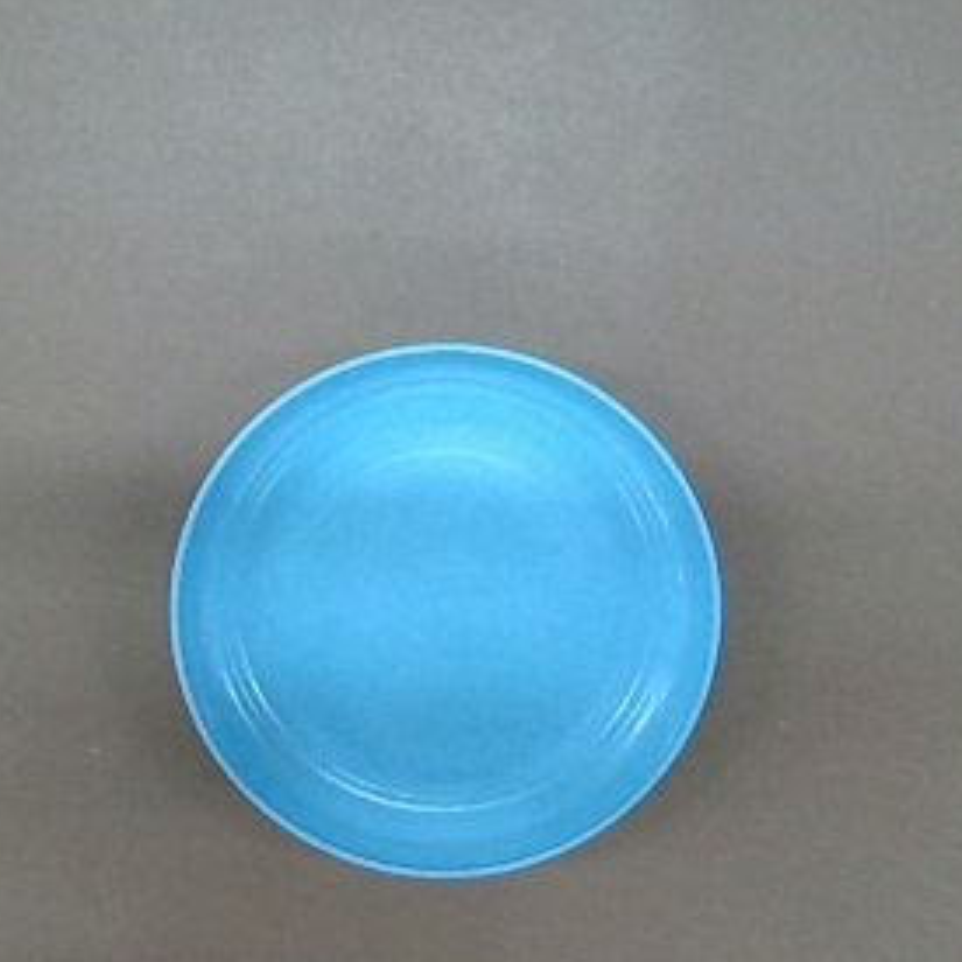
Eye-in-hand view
To fit around the blue plate, the fingers should spread 198 mm.
Along the camera's viewing axis, the blue plate is 507 mm out.
